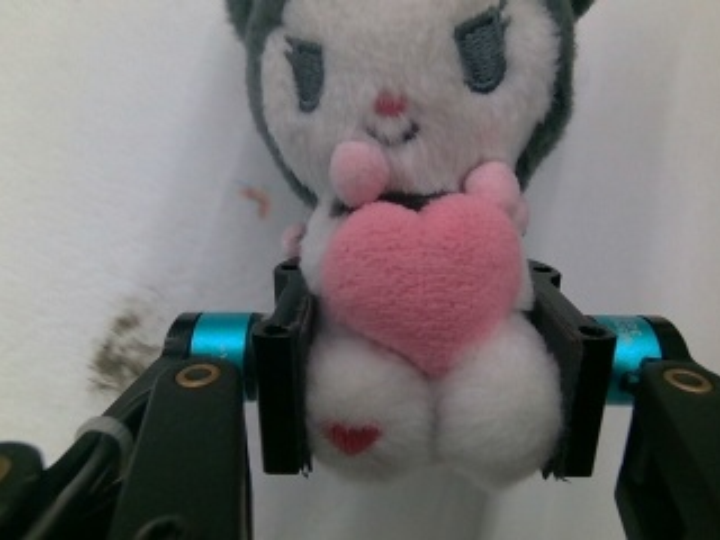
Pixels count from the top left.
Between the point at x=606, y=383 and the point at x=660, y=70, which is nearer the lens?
That would be the point at x=606, y=383.
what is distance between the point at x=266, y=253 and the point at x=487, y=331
Estimated: 7.9 cm.
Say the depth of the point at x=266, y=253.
That's 13.7 cm.
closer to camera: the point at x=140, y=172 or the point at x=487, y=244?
The closer one is the point at x=487, y=244.
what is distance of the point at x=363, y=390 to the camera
I'd say 7.4 cm.
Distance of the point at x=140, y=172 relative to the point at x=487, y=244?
Around 11.2 cm, point to point.
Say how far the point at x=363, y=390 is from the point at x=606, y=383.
About 3.7 cm, straight-line.
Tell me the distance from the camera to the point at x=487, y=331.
Around 7.4 cm.
